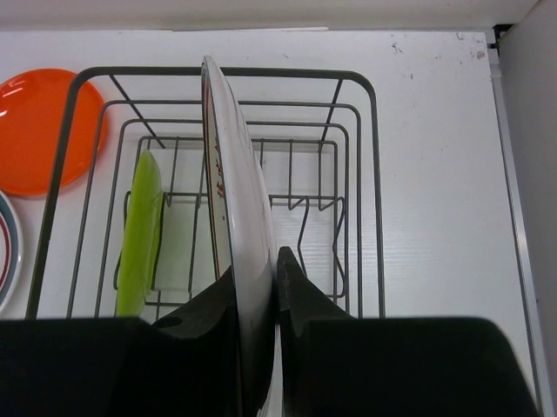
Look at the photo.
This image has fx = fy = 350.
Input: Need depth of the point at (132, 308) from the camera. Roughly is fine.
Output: 0.23 m
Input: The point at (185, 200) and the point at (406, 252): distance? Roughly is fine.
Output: 0.24 m
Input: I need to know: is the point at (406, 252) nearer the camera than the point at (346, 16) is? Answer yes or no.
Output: yes
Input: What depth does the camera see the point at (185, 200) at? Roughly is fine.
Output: 0.37 m
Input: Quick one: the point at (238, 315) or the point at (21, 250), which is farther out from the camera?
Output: the point at (21, 250)
